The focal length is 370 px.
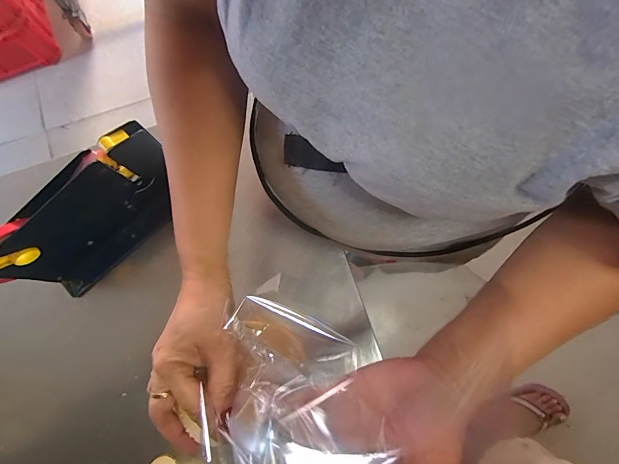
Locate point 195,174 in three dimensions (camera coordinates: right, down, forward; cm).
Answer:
(-9.0, -4.6, 28.8)

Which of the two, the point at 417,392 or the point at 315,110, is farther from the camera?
the point at 417,392

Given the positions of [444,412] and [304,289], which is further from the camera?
[304,289]

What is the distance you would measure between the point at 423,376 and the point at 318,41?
0.23m

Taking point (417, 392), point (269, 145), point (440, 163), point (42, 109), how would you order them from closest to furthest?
point (440, 163)
point (417, 392)
point (269, 145)
point (42, 109)

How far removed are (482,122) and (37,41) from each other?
5.039ft

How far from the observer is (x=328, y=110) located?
8.47 inches

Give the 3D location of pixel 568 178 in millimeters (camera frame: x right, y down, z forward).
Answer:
(124, -26, 178)

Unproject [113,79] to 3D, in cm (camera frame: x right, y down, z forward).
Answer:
(-68.8, -53.6, 125.8)

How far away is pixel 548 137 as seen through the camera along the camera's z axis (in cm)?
17.2

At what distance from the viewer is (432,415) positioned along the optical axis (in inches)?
9.34

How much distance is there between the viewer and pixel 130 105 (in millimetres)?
1255

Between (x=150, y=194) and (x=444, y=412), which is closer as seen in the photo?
(x=444, y=412)

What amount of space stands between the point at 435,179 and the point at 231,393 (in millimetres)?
211

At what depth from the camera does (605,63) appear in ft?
0.47

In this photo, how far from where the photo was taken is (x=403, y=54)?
175 mm

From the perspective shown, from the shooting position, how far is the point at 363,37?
0.18m

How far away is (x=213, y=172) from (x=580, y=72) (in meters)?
0.24

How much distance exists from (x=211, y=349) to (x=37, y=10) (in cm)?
152.6

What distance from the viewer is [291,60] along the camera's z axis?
7.85 inches

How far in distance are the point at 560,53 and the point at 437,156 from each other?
66 mm

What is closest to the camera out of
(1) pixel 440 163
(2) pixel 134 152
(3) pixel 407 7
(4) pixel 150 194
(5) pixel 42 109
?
(3) pixel 407 7

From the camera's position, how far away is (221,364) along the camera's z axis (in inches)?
10.94
